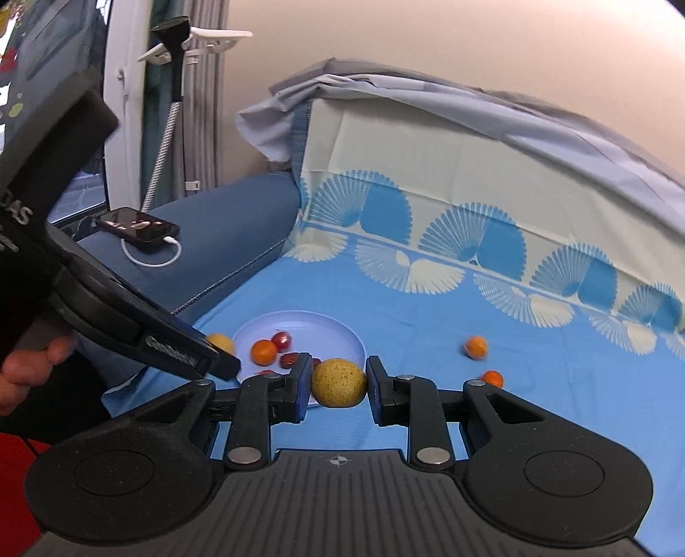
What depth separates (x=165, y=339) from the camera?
12.1 cm

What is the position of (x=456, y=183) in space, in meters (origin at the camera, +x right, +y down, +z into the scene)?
(0.276, -0.249, 0.705)

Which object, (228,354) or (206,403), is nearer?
(206,403)

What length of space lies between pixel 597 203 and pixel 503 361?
49.9 cm

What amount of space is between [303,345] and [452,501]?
0.456 meters

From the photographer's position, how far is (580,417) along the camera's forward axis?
1.215ft

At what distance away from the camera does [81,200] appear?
74.37 inches

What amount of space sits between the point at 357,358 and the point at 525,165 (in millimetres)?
598

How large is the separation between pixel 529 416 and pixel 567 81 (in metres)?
1.007

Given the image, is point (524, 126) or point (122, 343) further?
point (524, 126)

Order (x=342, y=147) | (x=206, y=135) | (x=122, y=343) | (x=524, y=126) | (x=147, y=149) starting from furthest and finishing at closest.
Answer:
1. (x=206, y=135)
2. (x=147, y=149)
3. (x=342, y=147)
4. (x=524, y=126)
5. (x=122, y=343)

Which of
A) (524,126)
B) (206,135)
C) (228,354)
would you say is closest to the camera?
(228,354)

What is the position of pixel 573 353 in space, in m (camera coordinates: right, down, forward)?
(0.464, 0.131, 0.505)

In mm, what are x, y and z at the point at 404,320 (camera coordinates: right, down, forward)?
(117, 61, 585)

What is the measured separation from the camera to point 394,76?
27.24 inches

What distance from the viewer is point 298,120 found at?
2.584 feet

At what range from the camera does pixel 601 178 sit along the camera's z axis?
0.553 metres

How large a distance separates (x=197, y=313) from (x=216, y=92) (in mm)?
919

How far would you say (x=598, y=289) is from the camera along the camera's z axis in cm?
63.8

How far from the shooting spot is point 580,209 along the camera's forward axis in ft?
1.998

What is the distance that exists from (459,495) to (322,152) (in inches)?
33.24

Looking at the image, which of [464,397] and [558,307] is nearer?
[464,397]

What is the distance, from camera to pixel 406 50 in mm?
740
